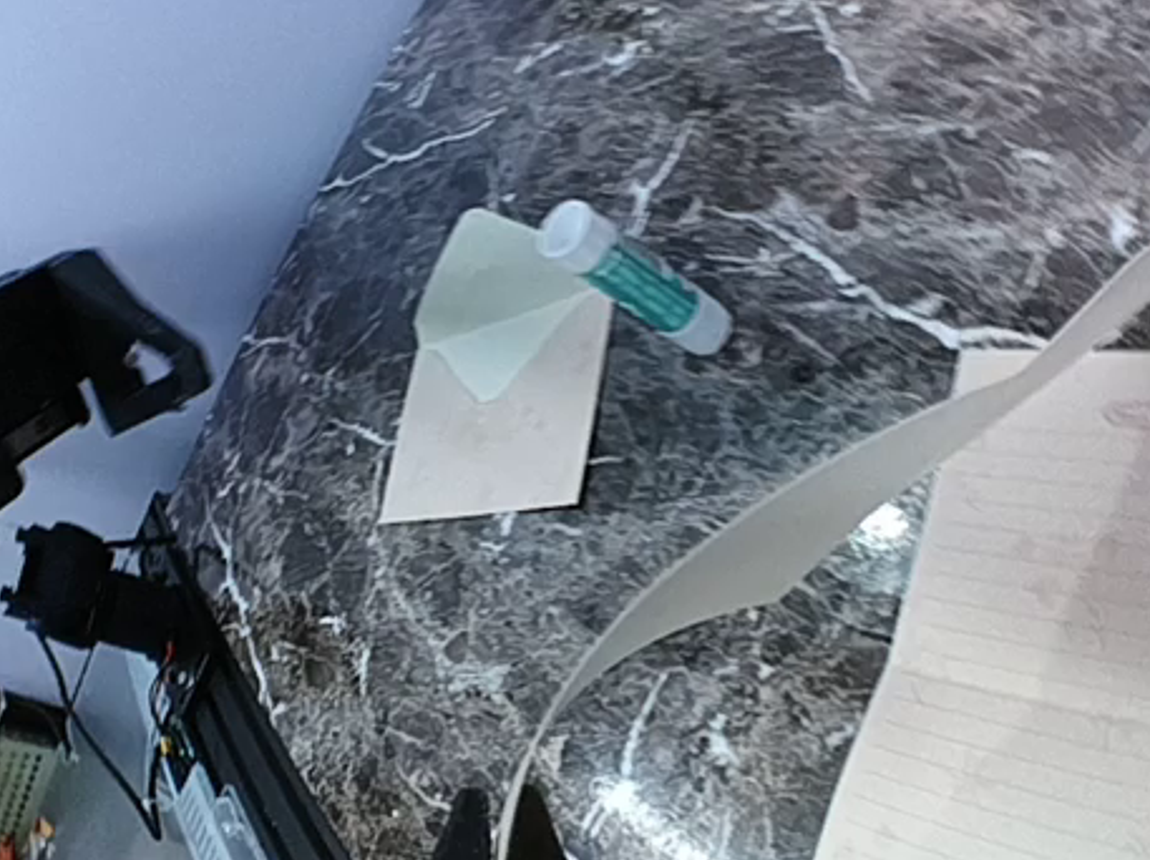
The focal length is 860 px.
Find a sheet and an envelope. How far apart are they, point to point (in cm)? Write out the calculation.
Sheet: at (1080, 793), depth ≈ 17.3 cm
Envelope: at (499, 416), depth ≈ 43.7 cm
Offset across the image ≈ 17.8 cm
Depth offset = 43.7 - 17.3 = 26.4 cm
Distance = √(offset across the image² + depth offset²) = √(17.8² + 26.4²) = 31.8 cm
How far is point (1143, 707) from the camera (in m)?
0.17
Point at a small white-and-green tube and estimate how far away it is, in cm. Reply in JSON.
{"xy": [577, 240], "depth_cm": 29.6}
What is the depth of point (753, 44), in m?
0.40
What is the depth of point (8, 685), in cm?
79.8
